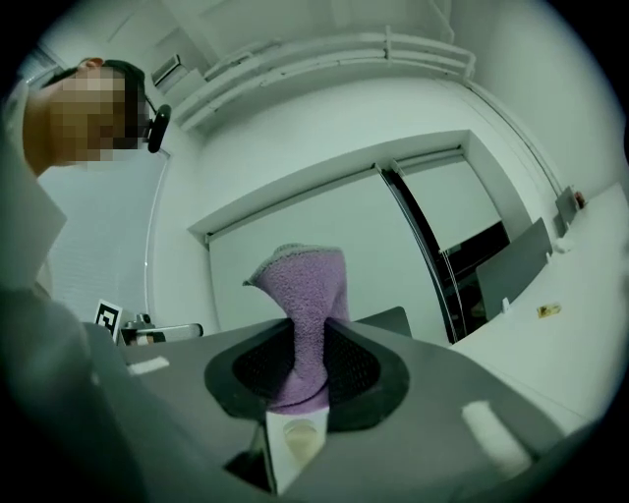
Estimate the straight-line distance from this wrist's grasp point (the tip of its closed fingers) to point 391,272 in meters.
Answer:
0.718

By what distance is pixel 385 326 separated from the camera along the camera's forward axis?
46.9cm

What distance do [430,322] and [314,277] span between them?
846 mm

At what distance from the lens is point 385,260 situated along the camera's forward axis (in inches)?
27.99

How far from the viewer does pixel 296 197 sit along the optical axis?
2.986ft

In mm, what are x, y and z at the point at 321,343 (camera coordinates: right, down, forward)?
(8, 72, 101)

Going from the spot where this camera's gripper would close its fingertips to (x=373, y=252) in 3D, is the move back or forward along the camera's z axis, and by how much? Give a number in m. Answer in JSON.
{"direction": "forward", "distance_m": 0.626}

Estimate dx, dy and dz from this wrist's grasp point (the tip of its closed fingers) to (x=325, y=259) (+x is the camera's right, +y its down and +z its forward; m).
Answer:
(0.018, -0.044, 0.004)

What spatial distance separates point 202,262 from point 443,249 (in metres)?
1.579

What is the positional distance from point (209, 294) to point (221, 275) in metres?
0.179

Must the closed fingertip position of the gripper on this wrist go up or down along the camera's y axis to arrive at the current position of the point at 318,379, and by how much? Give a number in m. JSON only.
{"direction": "down", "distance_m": 0.056}

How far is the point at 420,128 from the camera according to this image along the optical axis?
67.9 centimetres

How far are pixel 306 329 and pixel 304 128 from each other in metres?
1.183

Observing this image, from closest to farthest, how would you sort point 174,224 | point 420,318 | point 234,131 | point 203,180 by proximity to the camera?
point 420,318, point 174,224, point 203,180, point 234,131

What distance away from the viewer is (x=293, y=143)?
843 millimetres

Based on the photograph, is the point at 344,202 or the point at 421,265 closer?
the point at 421,265

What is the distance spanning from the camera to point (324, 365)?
0.333ft

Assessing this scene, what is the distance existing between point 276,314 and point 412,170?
126.4 centimetres

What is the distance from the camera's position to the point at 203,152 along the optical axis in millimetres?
1134

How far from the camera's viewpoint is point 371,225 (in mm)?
769

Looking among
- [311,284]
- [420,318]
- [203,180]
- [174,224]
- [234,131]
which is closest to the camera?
[311,284]

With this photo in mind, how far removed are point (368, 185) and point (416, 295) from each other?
0.670 m

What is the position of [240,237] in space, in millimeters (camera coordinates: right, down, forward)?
(-474, -75, 936)

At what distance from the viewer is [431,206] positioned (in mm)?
765

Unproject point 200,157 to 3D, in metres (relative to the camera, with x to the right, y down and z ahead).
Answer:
(-1.098, -0.897, 1.128)

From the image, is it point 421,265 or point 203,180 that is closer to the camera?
point 421,265

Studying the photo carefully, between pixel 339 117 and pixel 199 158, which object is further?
pixel 199 158
